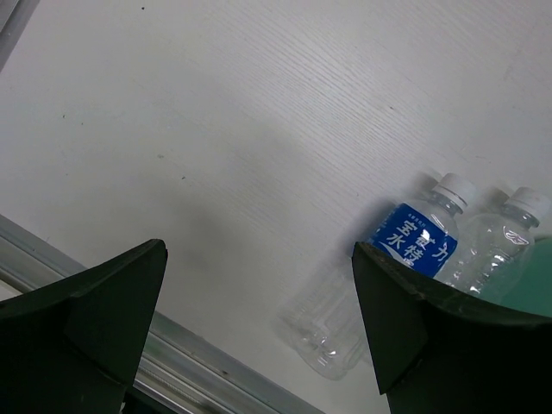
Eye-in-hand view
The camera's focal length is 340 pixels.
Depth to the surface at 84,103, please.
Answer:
301 mm or so.
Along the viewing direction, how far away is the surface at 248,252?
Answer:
330 mm.
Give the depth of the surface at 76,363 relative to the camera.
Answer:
Close to 84 mm.
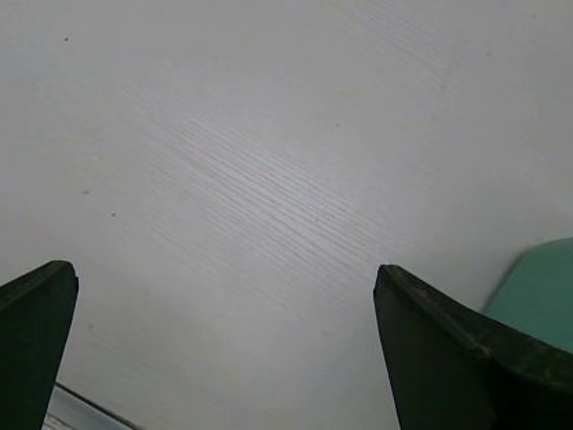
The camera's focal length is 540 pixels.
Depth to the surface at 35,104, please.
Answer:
413 mm or so.
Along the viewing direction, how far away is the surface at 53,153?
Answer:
411 mm.
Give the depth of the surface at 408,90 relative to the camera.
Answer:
Close to 492 mm.
